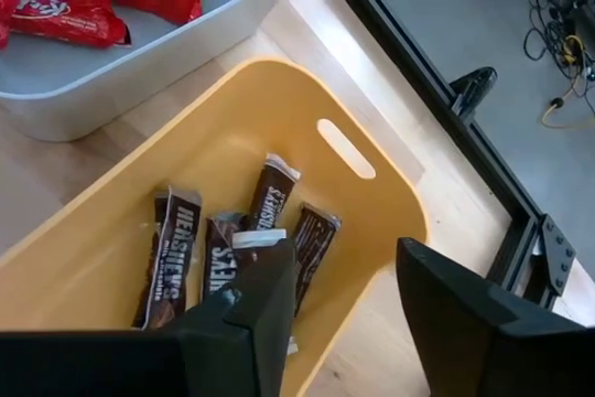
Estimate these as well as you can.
Before grasping the red candy at pixel column 76, row 21, what lateral and vertical alignment move is needed? A rough figure will do.
Left 6 inches, up 3 inches
The dark brown candy bar at pixel column 280, row 176 closer than 10 inches to the fingertips?
Yes
how far forward along the approach axis is the red candy at pixel column 76, row 21 relative to the finger tips
A rough figure will do.
5 inches
